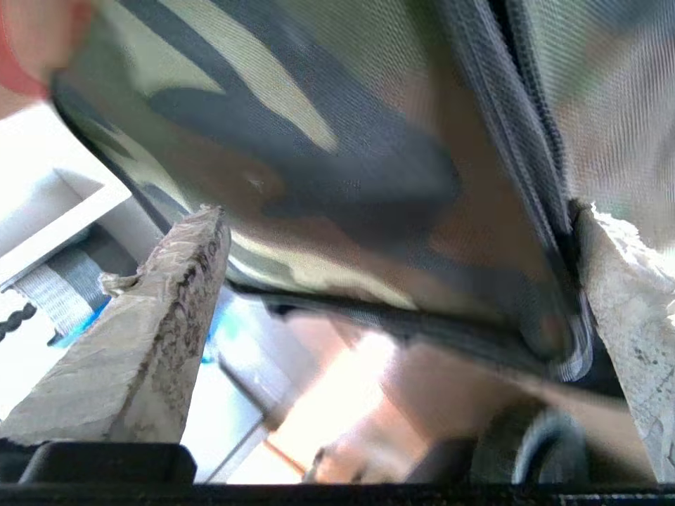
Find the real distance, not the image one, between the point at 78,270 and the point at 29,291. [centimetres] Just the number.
16

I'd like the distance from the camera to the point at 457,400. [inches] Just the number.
26

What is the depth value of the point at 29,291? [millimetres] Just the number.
1671

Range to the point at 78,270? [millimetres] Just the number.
1750

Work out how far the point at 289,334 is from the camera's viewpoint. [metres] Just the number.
0.99

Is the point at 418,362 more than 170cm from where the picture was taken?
No

